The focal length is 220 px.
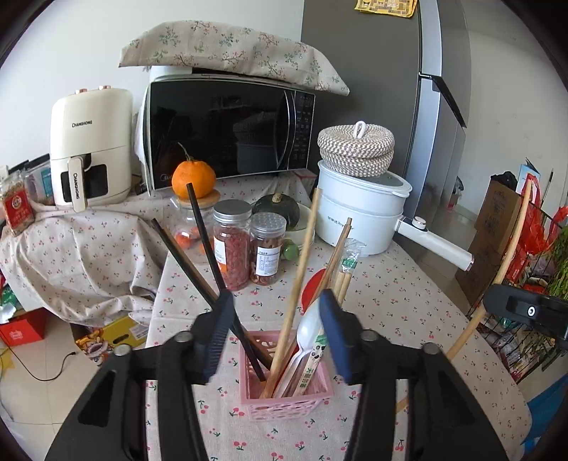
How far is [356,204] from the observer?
0.424 meters

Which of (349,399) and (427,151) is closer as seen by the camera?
(349,399)

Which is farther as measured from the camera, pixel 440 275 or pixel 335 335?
pixel 440 275

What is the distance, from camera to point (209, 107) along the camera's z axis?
40.3cm

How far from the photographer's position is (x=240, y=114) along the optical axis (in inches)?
17.97

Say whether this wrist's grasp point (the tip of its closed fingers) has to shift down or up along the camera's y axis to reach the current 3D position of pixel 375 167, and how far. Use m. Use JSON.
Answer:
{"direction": "up", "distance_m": 0.178}

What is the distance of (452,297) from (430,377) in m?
1.201

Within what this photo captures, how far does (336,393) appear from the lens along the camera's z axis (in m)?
0.225

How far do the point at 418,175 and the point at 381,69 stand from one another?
0.372 meters

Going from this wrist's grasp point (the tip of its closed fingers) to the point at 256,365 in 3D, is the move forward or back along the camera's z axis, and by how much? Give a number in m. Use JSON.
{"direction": "forward", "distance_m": 0.056}

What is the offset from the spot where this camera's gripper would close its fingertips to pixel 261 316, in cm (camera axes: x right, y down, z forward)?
(-2.5, 8.8, 20.1)

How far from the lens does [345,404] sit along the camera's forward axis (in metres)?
0.210

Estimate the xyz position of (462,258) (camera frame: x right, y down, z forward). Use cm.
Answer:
(40.4, 4.2, 34.7)

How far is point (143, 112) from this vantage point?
1.111 ft

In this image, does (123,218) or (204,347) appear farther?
(123,218)

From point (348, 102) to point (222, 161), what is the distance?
506mm

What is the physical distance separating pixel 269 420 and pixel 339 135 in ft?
1.667

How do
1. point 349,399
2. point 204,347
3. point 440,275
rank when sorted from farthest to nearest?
point 440,275 → point 349,399 → point 204,347

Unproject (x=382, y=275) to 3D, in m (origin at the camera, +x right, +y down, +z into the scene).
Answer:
(0.236, 0.081, 0.445)

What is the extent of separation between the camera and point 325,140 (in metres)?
0.392

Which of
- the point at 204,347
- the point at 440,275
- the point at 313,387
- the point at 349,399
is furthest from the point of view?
the point at 440,275

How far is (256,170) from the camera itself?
57.4cm

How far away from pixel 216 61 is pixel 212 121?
14.4 cm

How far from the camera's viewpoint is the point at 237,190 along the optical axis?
59.7 centimetres

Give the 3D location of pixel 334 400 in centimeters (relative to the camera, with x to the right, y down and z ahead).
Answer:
(7.3, 20.7, 21.6)

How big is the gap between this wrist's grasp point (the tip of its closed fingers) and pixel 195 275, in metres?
0.071

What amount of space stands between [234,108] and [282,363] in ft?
1.669
